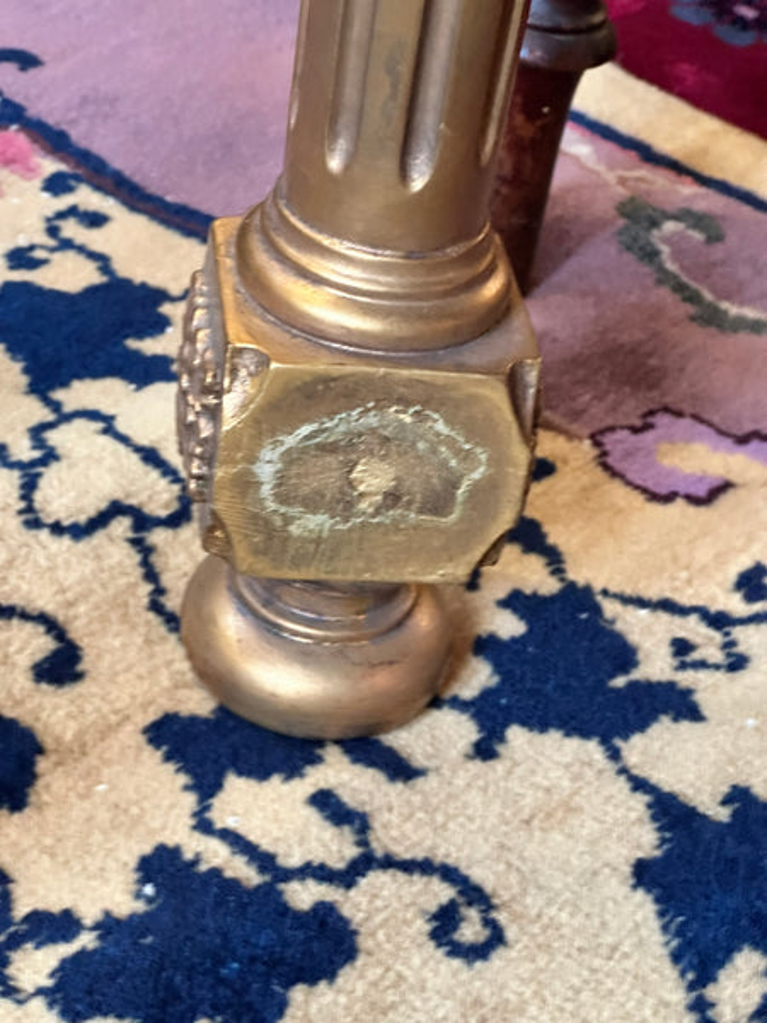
What's the range from the camera to the bulbous foot in cm? Leave out the unit.
=> 39.7
How long is it, the bulbous foot in cm? Leave out the unit.
=> 6.0
